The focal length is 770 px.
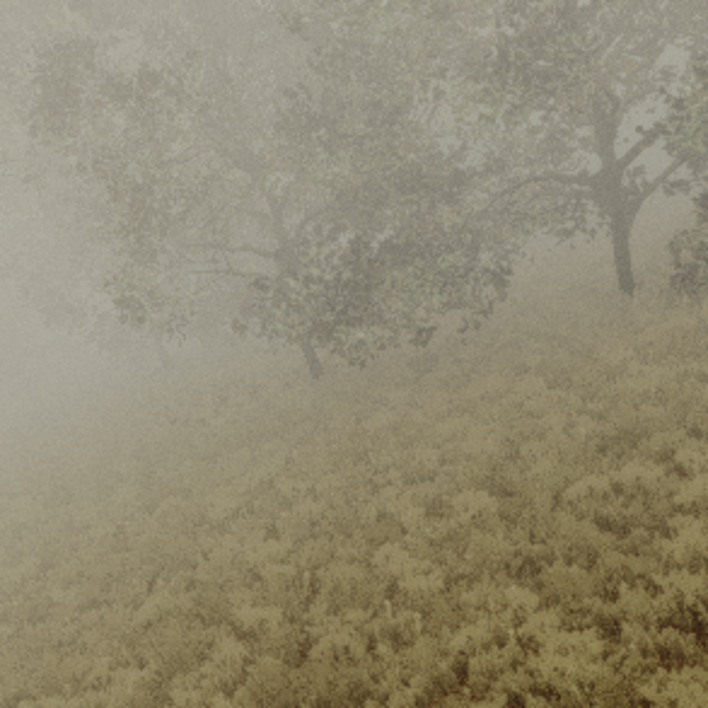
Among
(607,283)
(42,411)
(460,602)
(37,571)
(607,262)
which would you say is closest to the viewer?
(460,602)

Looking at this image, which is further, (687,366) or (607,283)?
(607,283)

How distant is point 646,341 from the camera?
15950 millimetres

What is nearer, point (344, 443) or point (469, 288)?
point (344, 443)

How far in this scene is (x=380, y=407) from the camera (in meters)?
17.7

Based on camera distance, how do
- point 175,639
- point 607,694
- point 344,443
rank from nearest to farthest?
1. point 607,694
2. point 175,639
3. point 344,443

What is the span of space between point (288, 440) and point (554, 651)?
1077 centimetres

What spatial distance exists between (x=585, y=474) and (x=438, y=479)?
257cm

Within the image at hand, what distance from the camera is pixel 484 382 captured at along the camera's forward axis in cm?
1636

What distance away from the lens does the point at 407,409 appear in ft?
55.2

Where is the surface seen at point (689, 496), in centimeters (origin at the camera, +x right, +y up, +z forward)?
(366, -162, 877)

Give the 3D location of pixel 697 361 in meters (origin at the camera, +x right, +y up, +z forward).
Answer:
(5.99, -0.23, 14.34)

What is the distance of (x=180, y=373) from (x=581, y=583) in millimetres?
28721

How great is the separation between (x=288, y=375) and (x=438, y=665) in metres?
17.4

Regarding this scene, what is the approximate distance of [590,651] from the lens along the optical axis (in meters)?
6.44

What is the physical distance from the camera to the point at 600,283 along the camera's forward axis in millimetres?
24019

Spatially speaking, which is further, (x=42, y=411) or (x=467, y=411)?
(x=42, y=411)

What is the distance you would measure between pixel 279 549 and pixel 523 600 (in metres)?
3.78

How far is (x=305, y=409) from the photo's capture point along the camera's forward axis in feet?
60.2

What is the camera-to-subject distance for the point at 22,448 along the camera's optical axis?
2866cm

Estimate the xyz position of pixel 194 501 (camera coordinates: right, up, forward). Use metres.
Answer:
(-3.25, -3.03, 15.16)

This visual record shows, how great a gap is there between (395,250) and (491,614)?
1387cm
